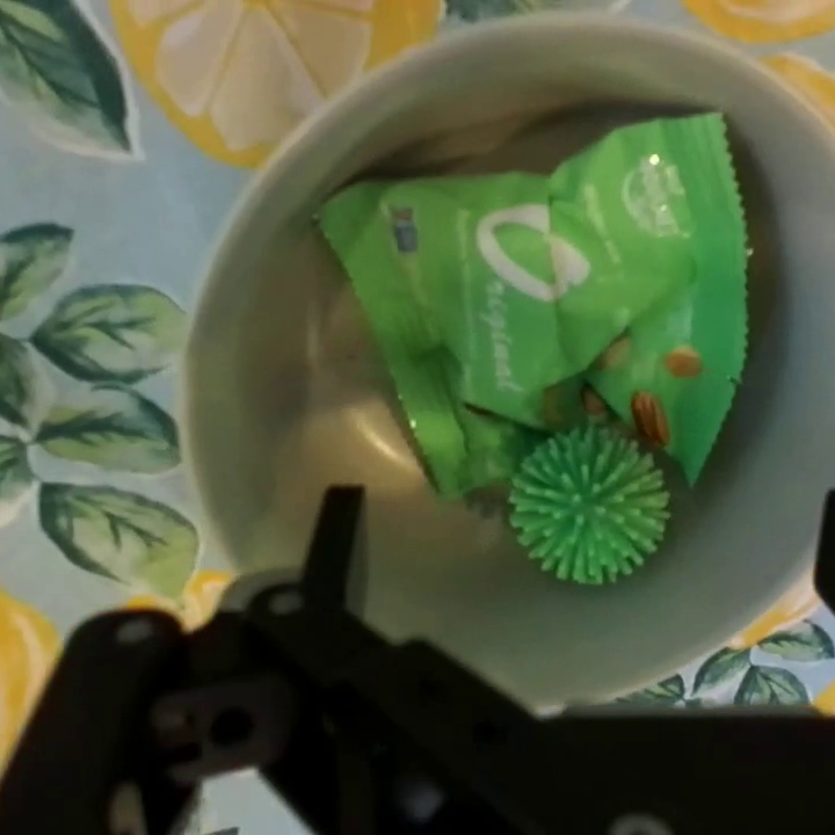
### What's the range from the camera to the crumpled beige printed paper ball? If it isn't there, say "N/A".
N/A

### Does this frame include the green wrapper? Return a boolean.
true

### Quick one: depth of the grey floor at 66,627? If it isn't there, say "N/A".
N/A

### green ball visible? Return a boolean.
true

